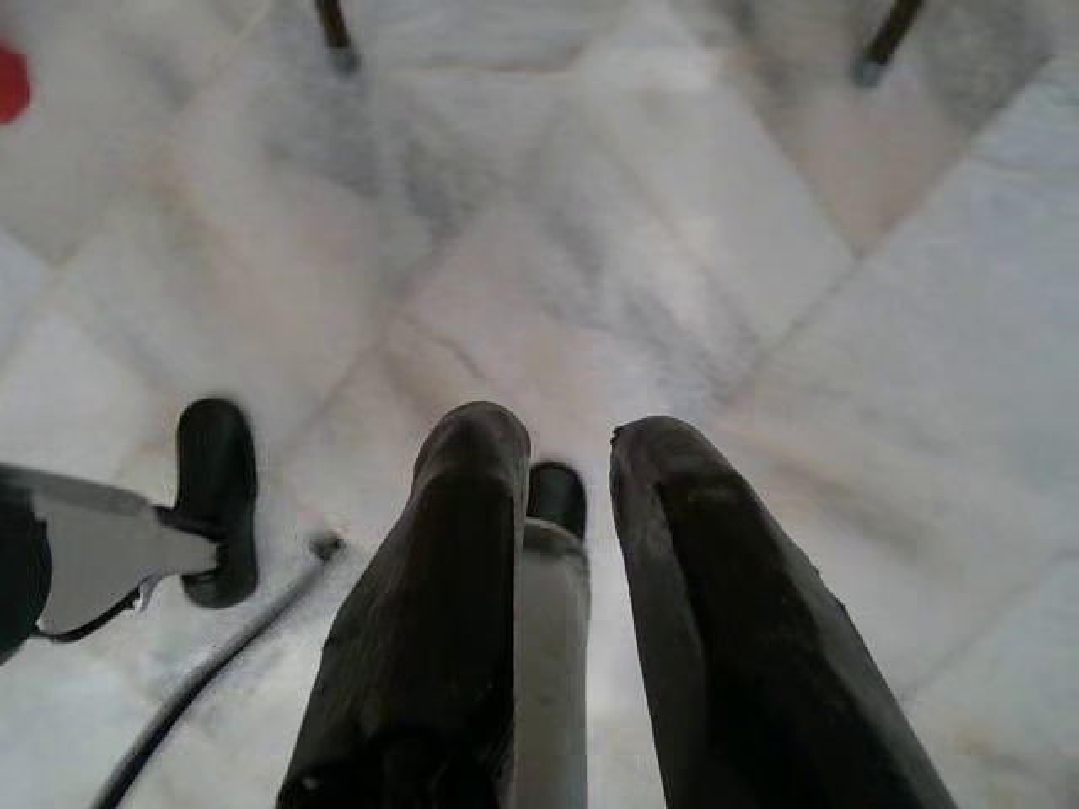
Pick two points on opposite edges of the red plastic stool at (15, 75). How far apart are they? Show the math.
True span: about 5.6 cm
Edges: (15, 53), (15, 118)
Span in the image = 118 - 53 = 65 px
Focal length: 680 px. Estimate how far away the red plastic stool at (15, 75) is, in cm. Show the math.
Depth = focal length * true span / span in the image = 680 * 5.6 / 65 = 58.6 cm
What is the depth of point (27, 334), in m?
0.646
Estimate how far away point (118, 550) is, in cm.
41.8
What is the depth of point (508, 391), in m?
0.628
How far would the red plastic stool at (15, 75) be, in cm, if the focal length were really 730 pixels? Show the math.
Depth = focal length * true span / span in the image = 730 * 5.6 / 65 = 62.9 cm
